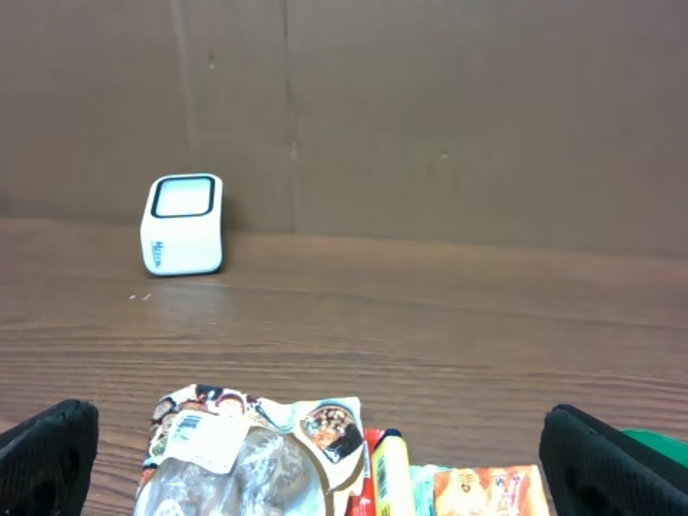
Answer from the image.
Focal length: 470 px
How far from the camera would you say point 465,267 is?
Options: 96.5cm | 32.6cm | 165.9cm | 56.1cm
Answer: 56.1cm
Estimate the distance between the camera and point 346,323.
Options: 45.3cm | 74.5cm
Answer: 45.3cm
As seen in the photo, which lies farther from the camera: point 242,42 or point 222,341?
Options: point 242,42 | point 222,341
Answer: point 242,42
Quick one: depth of point 55,283?
Options: 52.0cm | 27.7cm
Answer: 52.0cm
Is the distance from the camera to point 607,490 smaller than the distance from the camera to point 217,383?
Options: Yes | No
Answer: Yes
I'd like to know the distance between point 607,490 and point 242,42.
Options: 107.8cm | 58.8cm | 197.6cm | 32.1cm
Answer: 58.8cm
